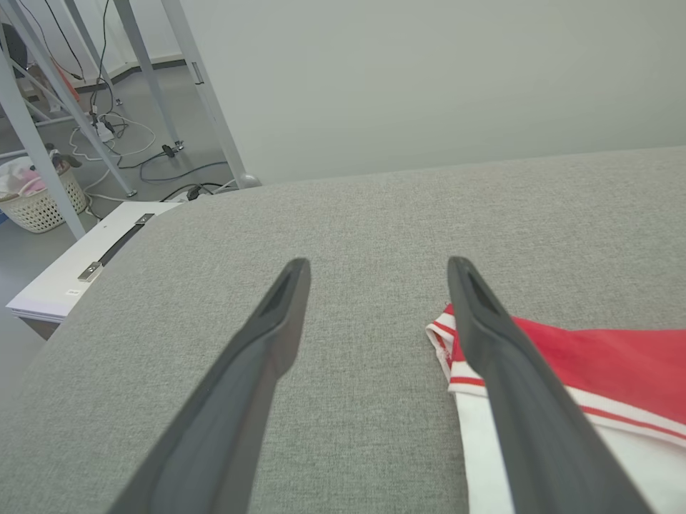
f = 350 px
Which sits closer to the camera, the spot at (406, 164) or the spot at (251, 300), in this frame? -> the spot at (251, 300)
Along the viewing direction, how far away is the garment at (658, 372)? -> 175 millimeters
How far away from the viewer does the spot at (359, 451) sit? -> 195 millimeters
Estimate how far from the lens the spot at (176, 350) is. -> 271 millimeters
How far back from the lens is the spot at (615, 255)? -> 250 millimeters
